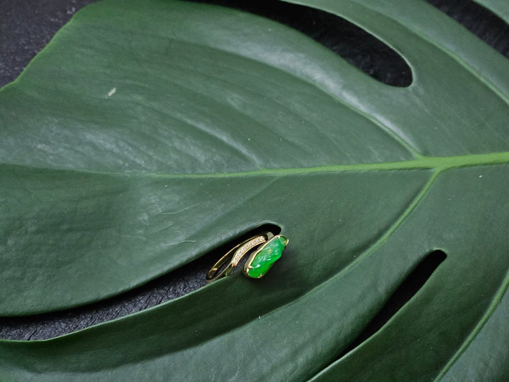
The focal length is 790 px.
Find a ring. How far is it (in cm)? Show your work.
Pixel: (256, 258)
Endpoints: (207, 276), (288, 240)
Size in the image = sqrt((288 - 207)**2 + (276 - 240)**2) = 89 px
Actual size ~ 2.1 cm
Depth = focal length * actual size / size in the image = 790 * 2.1 / 89 = 18.6 cm
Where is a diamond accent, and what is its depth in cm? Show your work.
Pixel: (246, 249)
Endpoints: (231, 261), (262, 236)
Size in the image = sqrt((262 - 231)**2 + (261 - 236)**2) = 40 px
Actual size ~ 1.0 cm
Depth = focal length * actual size / size in the image = 790 * 1.0 / 40 = 19.8 cm
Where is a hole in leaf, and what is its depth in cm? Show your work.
Pixel: (400, 297)
Endpoints: (339, 358), (442, 251)
Size in the image = sqrt((442 - 339)**2 + (358 - 251)**2) = 149 px
Actual size ~ 4.1 cm
Depth = focal length * actual size / size in the image = 790 * 4.1 / 149 = 21.7 cm
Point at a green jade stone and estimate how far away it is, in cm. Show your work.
Pixel: (266, 257)
Endpoints: (250, 276), (284, 237)
Size in the image = sqrt((284 - 250)**2 + (276 - 237)**2) = 52 px
Actual size ~ 1.3 cm
Depth = focal length * actual size / size in the image = 790 * 1.3 / 52 = 19.8 cm
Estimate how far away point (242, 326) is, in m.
0.193
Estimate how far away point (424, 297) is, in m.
0.193
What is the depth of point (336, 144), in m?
0.200
